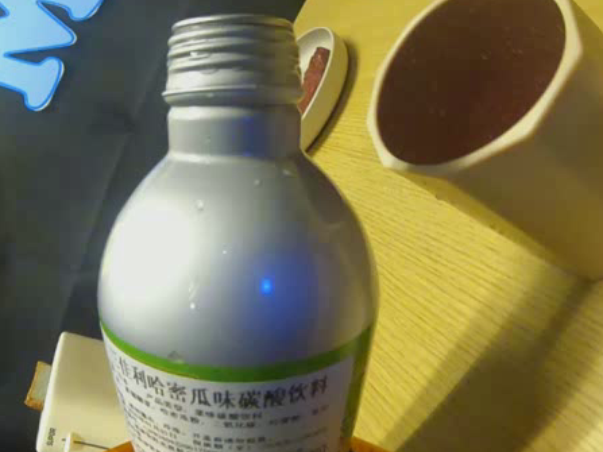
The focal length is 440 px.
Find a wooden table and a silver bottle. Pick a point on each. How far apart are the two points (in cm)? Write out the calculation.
Wooden table: pixel (583, 389), depth ≈ 14.0 cm
Silver bottle: pixel (239, 267), depth ≈ 7.6 cm
Offset in the image plane ≈ 15.5 cm
Depth offset = 14.0 - 7.6 = 6.4 cm
Straight-line distance = √(offset in the image plane² + depth offset²) = √(15.5² + 6.4²) = 16.8 cm
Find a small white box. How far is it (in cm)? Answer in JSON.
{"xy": [73, 402], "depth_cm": 44.9}
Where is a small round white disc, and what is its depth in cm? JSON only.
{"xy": [324, 85], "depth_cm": 39.8}
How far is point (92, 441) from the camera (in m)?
0.45
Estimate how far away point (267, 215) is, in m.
0.08
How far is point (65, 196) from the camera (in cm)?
72.1
